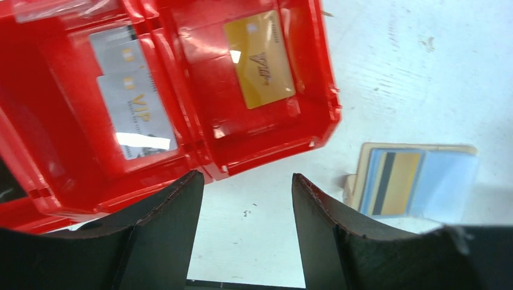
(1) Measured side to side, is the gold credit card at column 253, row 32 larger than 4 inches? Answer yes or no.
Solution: no
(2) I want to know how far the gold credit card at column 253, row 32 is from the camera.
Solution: about 255 millimeters
